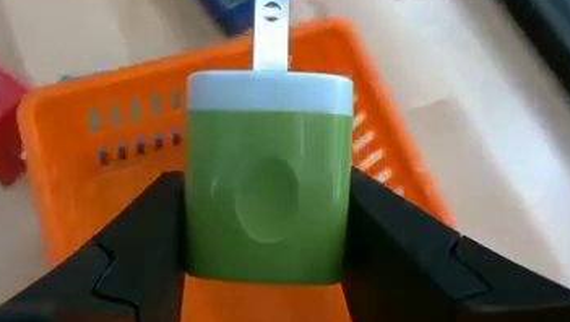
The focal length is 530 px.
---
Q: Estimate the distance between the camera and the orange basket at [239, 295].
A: around 203 mm
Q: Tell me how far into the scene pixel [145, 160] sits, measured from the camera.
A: around 205 mm
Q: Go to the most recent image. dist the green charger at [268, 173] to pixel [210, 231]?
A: around 14 mm
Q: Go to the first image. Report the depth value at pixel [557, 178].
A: around 262 mm
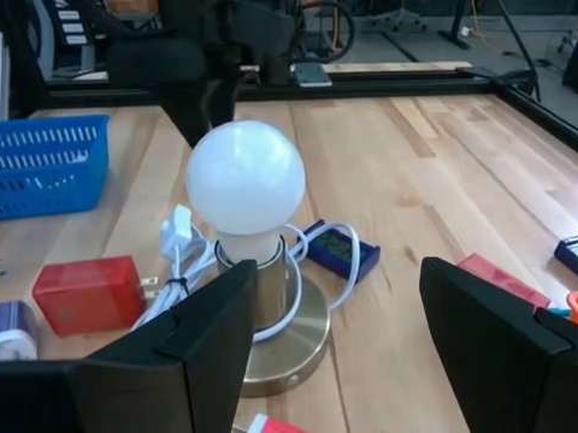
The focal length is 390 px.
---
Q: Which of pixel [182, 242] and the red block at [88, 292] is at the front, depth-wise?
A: the red block at [88, 292]
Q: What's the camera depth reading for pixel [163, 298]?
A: around 259 mm
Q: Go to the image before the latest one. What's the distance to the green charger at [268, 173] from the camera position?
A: around 89 mm
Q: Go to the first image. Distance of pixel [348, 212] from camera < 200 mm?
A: yes
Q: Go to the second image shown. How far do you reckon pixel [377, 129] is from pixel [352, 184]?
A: around 151 mm
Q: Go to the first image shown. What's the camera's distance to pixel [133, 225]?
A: around 78 mm
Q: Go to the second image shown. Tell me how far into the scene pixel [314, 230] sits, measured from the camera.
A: around 323 mm
